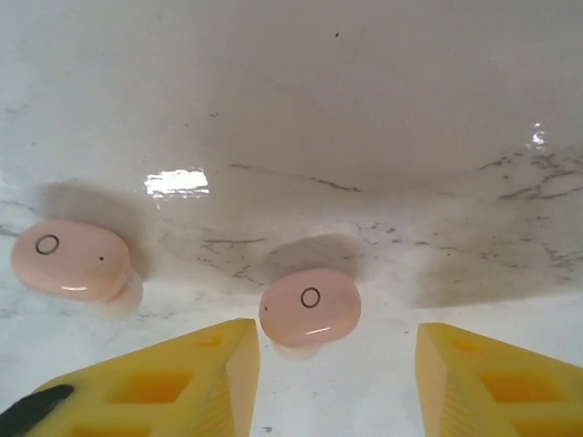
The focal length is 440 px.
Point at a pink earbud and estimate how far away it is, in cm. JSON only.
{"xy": [66, 259], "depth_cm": 8.4}
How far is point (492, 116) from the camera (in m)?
0.075
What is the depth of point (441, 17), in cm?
6.7
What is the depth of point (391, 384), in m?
0.117
